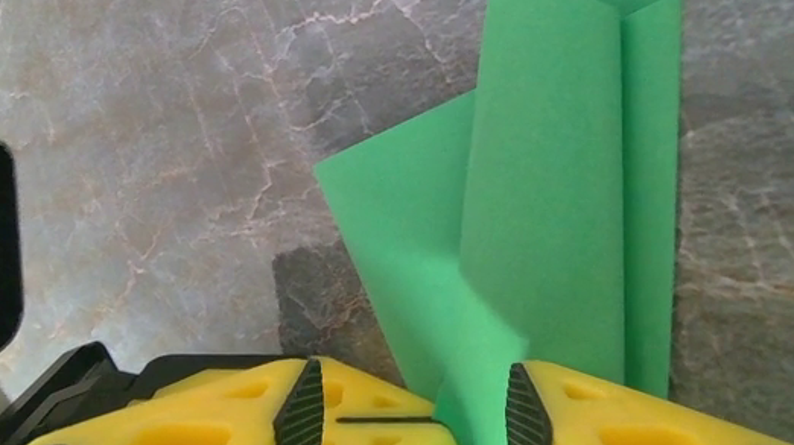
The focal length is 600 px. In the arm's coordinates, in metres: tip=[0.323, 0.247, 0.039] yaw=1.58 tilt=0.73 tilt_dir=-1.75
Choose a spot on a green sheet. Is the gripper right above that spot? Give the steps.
Green sheet: pixel (507, 219)
Spot straight below the gripper: (477, 338)
Error right in the image ≈ 0.005 m
Error up in the image ≈ 0.025 m
Image right, in the arm's axes = (cos(yaw), sin(yaw)) = (cos(1.58), sin(1.58)) = (-0.009, 1.000)
Image up, in the arm's axes = (-sin(yaw), cos(yaw)) = (-1.000, -0.009)
Move = error right × image right + error up × image up = 0.005 × (-0.009, 1.000) + 0.025 × (-1.000, -0.009) = (-0.025, 0.005) m
Goal = tip + move = (0.323, 0.247) + (-0.025, 0.005) = (0.298, 0.252) m
Length of the move = √((-0.025)² + 0.005²) = 0.025 m
Lined up (within 0.02 m)? 0.025 ≥ 0.02, so no
